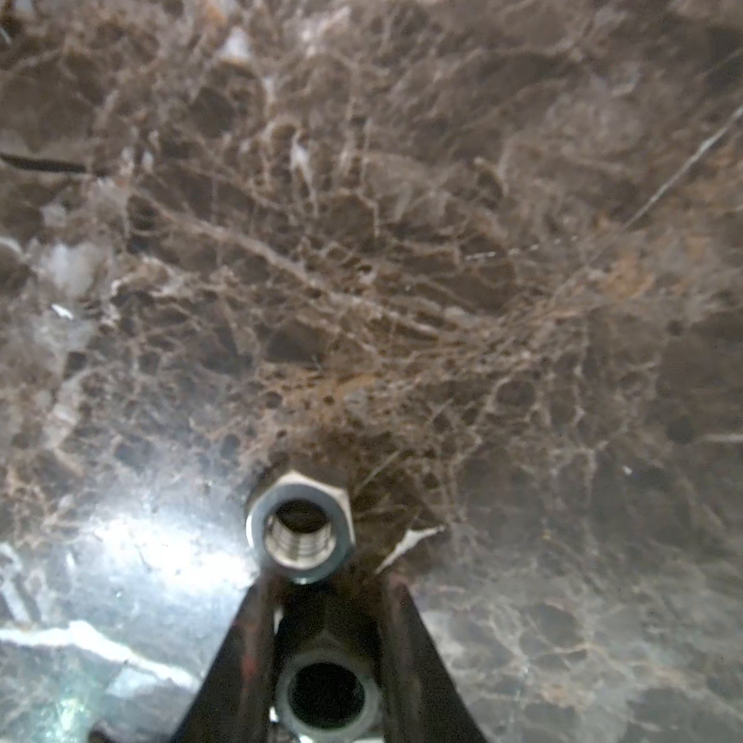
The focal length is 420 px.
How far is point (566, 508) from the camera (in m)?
0.092
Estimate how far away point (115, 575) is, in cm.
10.0
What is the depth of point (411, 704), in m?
0.064
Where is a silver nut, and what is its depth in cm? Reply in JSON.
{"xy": [301, 537], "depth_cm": 9.2}
